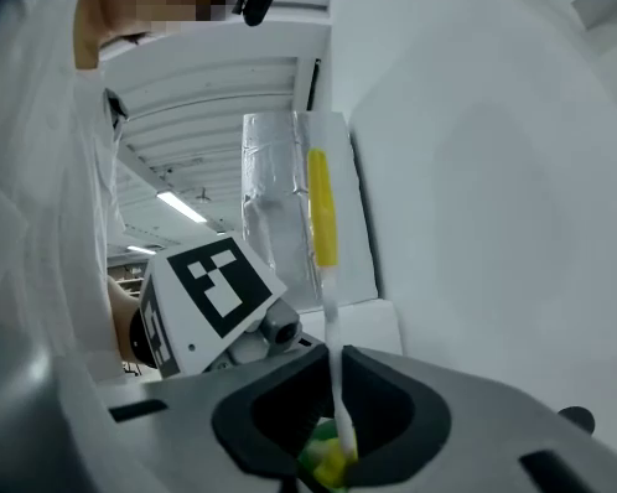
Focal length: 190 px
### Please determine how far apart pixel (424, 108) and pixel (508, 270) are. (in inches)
13.3 in

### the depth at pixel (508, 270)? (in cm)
16.7 cm

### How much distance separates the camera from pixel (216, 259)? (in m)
0.114 m

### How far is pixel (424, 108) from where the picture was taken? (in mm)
284 mm

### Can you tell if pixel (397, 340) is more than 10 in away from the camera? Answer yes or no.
Yes

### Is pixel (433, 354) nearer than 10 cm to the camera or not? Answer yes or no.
No

